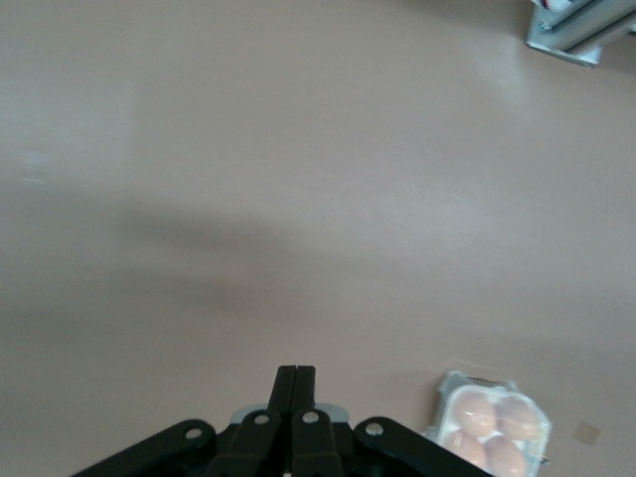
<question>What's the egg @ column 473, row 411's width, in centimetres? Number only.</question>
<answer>4.0</answer>
